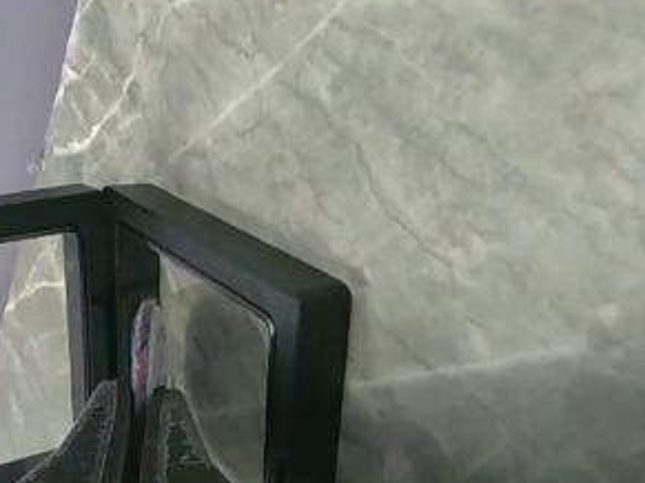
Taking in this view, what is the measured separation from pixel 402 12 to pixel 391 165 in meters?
0.02

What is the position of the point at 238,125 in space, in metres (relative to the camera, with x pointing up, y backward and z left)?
(0.020, -0.152, 0.015)

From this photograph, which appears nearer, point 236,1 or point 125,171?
point 236,1

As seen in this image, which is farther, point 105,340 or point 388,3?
point 105,340

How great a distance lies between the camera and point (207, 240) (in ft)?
0.49

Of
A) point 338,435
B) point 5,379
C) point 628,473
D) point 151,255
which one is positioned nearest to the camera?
point 628,473

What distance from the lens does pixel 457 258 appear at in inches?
4.53

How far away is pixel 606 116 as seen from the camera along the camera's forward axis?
0.314 feet

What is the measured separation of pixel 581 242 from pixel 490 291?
0.01 metres

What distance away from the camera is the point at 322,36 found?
0.13 meters

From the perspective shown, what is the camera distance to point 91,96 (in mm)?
200

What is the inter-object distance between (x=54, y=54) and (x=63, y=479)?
0.607ft

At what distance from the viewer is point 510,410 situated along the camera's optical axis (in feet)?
0.37

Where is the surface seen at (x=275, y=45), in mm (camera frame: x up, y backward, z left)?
(31, -139, 8)

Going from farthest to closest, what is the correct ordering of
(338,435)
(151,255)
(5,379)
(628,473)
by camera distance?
(5,379) > (151,255) > (338,435) > (628,473)

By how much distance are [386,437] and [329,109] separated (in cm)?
4.9

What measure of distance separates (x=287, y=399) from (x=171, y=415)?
0.065 feet

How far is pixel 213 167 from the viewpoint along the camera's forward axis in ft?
0.53

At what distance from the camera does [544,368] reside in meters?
0.11

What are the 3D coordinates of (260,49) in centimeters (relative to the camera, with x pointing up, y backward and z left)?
(3.1, -14.3, 1.0)

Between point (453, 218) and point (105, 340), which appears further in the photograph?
point (105, 340)

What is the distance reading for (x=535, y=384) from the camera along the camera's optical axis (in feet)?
0.35
